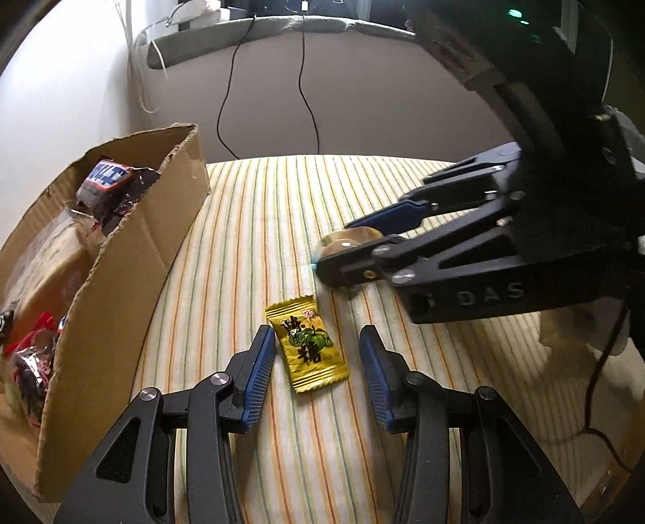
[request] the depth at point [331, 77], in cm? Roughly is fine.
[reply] Roughly 40 centimeters from the viewpoint.
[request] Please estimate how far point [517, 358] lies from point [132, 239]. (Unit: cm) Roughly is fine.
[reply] Roughly 23 centimeters in a straight line.
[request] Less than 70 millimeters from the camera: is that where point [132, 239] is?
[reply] no
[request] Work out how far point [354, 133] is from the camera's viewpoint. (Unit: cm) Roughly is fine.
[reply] Roughly 51 centimeters.
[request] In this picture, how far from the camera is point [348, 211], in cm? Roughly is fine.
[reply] Close to 19 centimeters.
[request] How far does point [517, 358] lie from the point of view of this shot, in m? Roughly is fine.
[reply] Its depth is about 0.11 meters.
